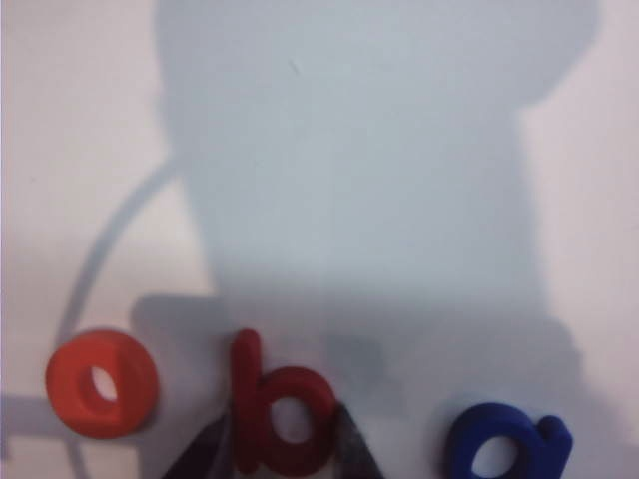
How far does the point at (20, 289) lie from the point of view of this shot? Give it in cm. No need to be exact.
Looks like 10 cm.
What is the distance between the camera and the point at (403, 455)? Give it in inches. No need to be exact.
The camera is 4 in from the point at (403, 455).
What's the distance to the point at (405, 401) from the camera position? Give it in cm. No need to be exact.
Roughly 10 cm from the viewpoint.
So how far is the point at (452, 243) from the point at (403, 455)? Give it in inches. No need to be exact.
Roughly 2 in in a straight line.
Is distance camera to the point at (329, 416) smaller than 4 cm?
no
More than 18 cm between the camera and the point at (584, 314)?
no
